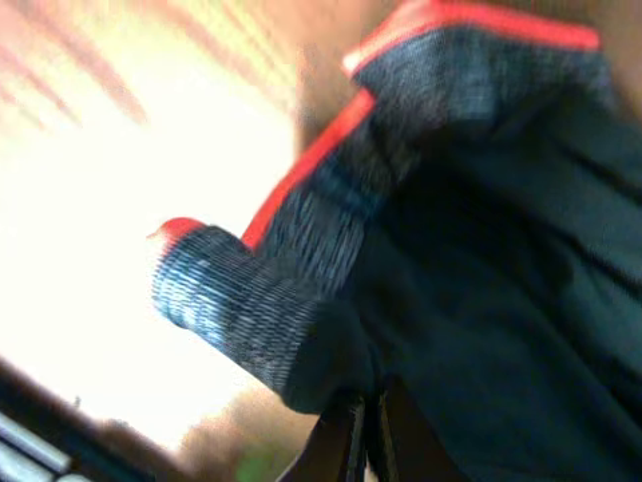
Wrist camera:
Prompt: closer one? the point at 19,260 / the point at 470,91
Return JSON.
Response: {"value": "point at 470,91"}

Prompt: Along the viewing direction, how far away is the point at 78,153? (in centimetres) Return JSON.
Response: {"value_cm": 21.8}

Prompt: Is the distance from the camera to the point at 581,461 greater than the distance to the point at 377,426? Return JSON.
Response: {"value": true}

